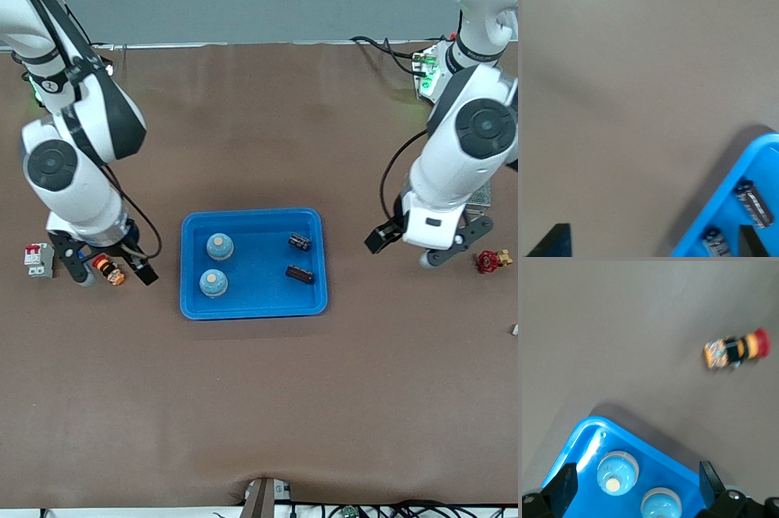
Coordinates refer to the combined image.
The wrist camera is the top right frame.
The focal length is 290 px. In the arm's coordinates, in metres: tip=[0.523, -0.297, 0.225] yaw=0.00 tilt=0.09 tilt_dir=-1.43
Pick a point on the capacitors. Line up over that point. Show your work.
Capacitors: pixel (718, 245)
Spot straight below the gripper: (663, 146)
Offset right in the picture ≈ 0.072 m
Offset up in the picture ≈ -0.130 m
Picture right, in the arm's axes = (cos(yaw), sin(yaw)) = (cos(0.00), sin(0.00)) = (1.000, 0.000)
Picture up, in the arm's axes = (-sin(yaw), cos(yaw)) = (0.000, 1.000)
Move = offset right × picture right + offset up × picture up = 0.072 × (1.000, 0.000) + (-0.130) × (0.000, 1.000) = (0.072, -0.130) m
New position = tip + move = (0.523, -0.297) + (0.072, -0.130) = (0.595, -0.427) m
Length of the move = √(0.072² + (-0.130)²) = 0.149 m
Lined up to begin with (within 0.02 m)? 0.149 ≥ 0.02, so no
